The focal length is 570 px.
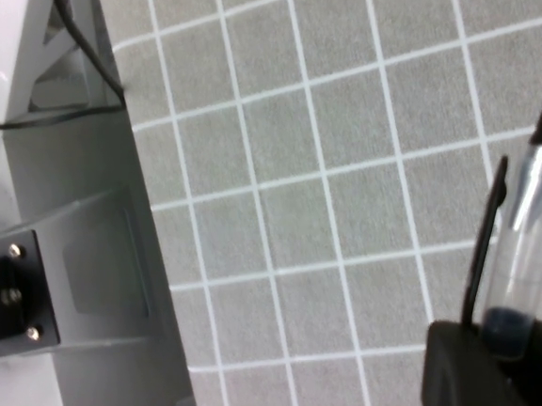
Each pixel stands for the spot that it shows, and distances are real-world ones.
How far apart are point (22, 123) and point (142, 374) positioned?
0.260 m

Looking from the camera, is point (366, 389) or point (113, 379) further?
point (113, 379)

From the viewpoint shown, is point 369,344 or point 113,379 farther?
point 113,379

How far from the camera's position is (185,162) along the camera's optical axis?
0.329 metres

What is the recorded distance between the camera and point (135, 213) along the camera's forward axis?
0.562 m

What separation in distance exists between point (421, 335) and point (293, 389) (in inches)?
3.05

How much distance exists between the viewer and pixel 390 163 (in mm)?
289

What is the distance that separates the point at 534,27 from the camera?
26.1 cm

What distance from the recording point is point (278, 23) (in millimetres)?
303

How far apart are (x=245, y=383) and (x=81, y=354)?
0.220 metres

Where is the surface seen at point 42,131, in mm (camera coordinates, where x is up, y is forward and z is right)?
(62, 499, -198)

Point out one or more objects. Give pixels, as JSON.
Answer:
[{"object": "clear plastic cap", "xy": [521, 242]}]

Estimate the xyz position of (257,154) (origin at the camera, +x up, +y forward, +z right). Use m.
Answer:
(0.027, 0.313, -0.008)

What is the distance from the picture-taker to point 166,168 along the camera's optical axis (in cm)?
33.4

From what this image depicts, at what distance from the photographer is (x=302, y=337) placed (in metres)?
0.312

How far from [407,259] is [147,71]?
0.181 metres

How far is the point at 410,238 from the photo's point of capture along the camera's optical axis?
11.35 inches

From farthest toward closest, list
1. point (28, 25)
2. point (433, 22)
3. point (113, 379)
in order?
point (113, 379) → point (28, 25) → point (433, 22)
